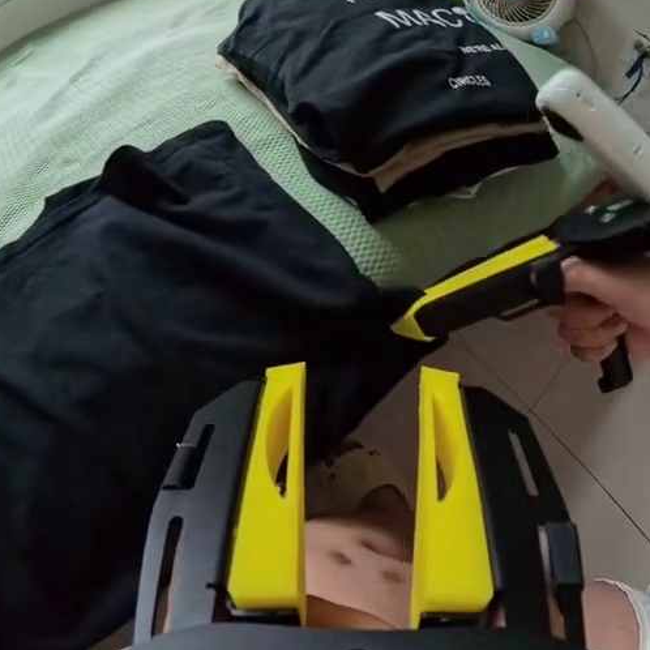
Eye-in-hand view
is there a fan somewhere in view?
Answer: yes, near the top right
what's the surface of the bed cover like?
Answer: textured, with a small woven-looking pattern
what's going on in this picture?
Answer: two yellow and black grippers are being used around a piece of black clothing on a light green bed, with a pile of folded clothes and a small fan nearby.
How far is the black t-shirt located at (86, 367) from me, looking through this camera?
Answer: Around 25.4 centimeters.
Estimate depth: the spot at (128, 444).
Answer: Somewhere near 24.1 centimeters.
